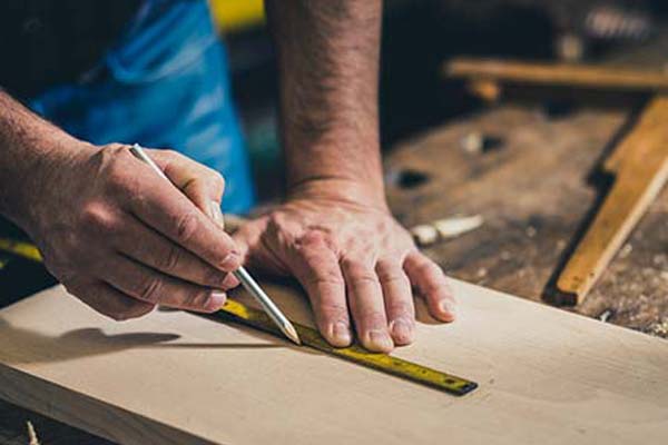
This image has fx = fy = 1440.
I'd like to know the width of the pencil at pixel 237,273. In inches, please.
0.3 in
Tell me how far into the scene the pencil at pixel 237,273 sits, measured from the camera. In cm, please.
93.6 cm
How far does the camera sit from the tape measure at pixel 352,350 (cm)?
92.9 cm
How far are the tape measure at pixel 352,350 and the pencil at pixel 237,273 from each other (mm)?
90 mm
